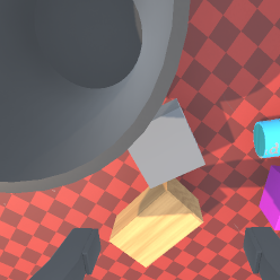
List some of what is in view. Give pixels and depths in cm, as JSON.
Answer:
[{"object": "block", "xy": [156, 222], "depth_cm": 13.6}, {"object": "cup", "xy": [16, 13], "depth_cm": 12.6}]

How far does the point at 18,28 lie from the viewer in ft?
0.420

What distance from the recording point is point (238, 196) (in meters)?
0.158

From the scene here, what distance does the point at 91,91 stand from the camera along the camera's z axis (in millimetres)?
140

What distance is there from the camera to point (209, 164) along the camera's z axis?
0.154 meters

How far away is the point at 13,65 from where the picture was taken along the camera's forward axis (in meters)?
0.118

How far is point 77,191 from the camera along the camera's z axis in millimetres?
168
